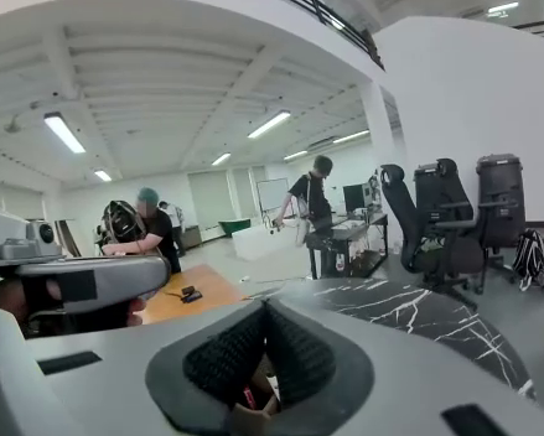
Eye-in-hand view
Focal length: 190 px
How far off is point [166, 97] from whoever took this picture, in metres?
~2.073 metres
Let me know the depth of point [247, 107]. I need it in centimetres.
~299.7 centimetres
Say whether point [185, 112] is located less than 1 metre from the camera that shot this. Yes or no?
no
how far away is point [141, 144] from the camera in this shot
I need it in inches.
~131.0 inches
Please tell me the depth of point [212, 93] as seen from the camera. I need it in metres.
~2.319 metres
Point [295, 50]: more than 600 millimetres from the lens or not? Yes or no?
yes
